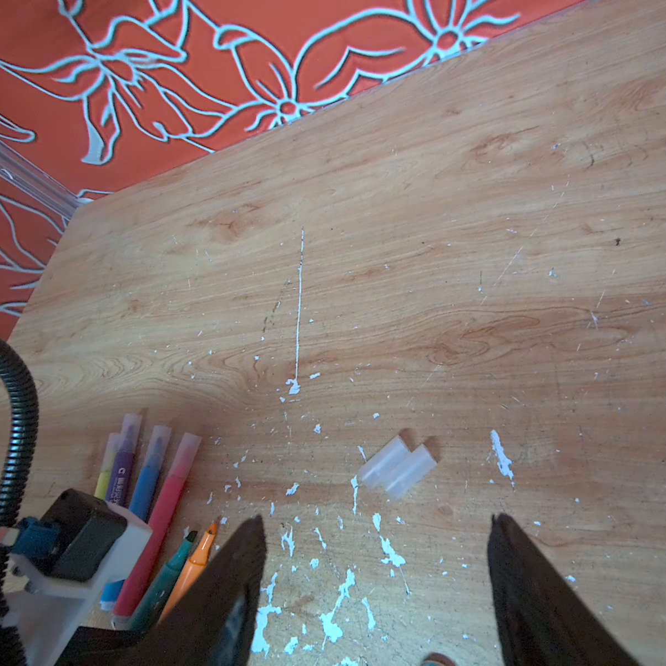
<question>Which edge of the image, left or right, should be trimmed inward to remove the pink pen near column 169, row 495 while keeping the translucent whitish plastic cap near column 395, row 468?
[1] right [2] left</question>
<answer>[2]</answer>
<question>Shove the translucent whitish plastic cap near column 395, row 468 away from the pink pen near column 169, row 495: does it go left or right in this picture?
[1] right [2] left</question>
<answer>[1]</answer>
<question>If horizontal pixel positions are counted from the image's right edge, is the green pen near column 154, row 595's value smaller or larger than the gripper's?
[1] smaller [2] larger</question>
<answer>[2]</answer>
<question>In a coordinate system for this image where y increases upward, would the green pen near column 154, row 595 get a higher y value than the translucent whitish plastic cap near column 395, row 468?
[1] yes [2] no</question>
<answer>[2]</answer>
